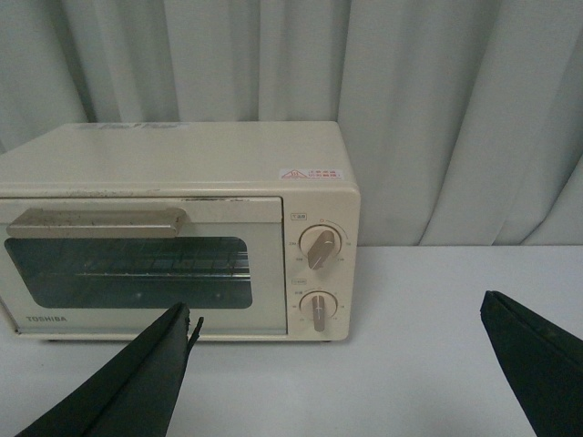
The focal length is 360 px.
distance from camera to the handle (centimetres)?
Roughly 28.3 centimeters.
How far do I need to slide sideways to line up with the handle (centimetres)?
Left 16.2 centimeters.
